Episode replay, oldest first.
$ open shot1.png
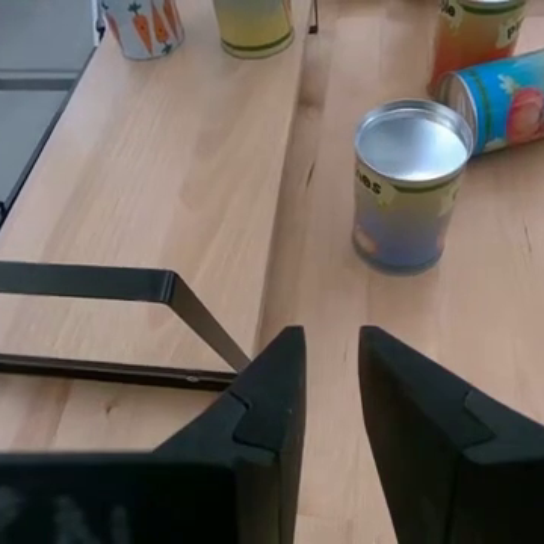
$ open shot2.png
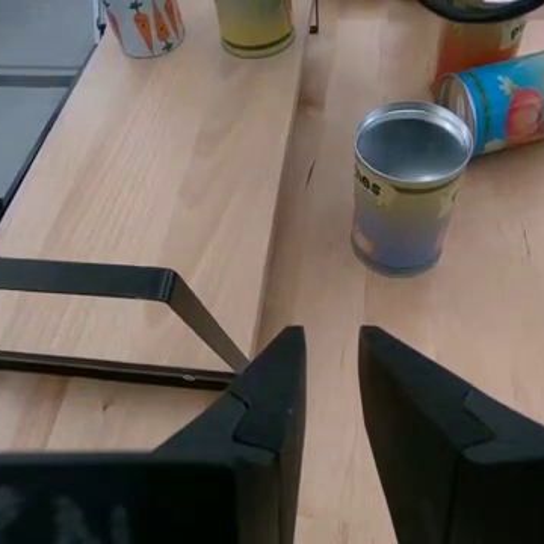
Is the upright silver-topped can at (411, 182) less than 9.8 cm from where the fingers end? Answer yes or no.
No
